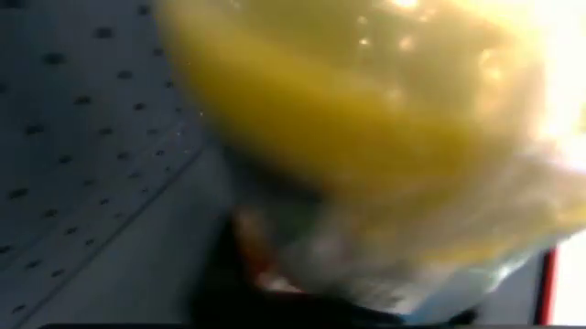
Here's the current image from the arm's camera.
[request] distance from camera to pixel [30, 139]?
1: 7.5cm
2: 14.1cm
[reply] 2
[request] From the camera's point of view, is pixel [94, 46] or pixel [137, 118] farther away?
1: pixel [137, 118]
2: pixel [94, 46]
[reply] 1
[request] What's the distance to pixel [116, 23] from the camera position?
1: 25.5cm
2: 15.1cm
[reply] 2
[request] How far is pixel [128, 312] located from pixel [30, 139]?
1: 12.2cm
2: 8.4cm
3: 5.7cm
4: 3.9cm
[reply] 1
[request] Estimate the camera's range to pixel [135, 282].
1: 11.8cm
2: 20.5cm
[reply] 2
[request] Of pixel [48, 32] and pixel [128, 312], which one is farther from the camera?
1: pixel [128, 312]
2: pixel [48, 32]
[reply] 1
